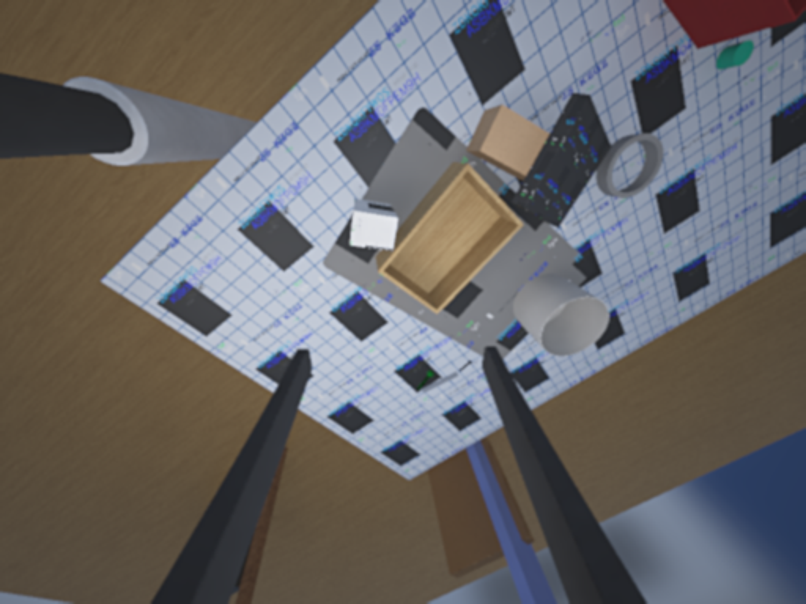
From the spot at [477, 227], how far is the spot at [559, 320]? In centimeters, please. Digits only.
28.3
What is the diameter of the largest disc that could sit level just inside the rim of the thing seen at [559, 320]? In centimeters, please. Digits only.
12.2
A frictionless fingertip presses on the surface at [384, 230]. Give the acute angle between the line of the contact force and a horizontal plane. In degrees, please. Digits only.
90
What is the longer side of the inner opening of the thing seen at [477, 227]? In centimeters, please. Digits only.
18.1
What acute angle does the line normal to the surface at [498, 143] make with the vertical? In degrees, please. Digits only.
0
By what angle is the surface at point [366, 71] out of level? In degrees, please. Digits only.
0
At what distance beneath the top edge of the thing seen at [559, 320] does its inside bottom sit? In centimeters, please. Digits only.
10.0
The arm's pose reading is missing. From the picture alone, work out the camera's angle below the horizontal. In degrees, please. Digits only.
61
